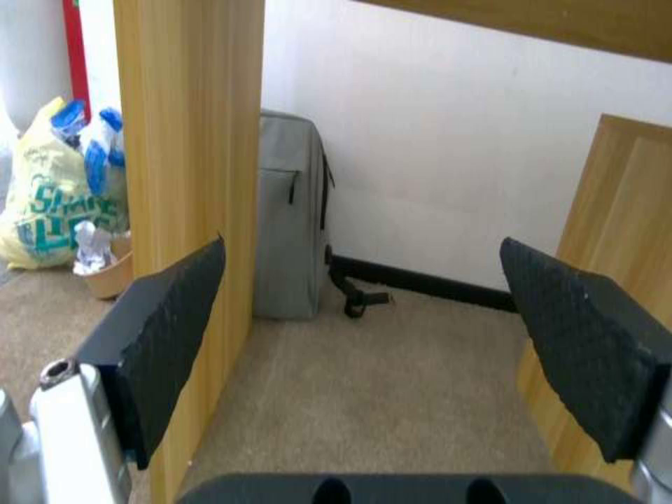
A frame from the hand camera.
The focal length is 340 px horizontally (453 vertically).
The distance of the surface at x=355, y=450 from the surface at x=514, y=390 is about 42.6 cm.
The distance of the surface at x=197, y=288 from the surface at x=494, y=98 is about 97.5 cm.
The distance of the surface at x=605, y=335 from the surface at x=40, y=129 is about 113.1 cm.
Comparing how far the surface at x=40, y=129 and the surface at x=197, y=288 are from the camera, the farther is the surface at x=40, y=129.
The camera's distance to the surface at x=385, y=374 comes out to 77.1 cm.
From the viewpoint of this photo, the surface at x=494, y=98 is 89.9 cm away.
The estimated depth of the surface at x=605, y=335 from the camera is 8.1 cm.
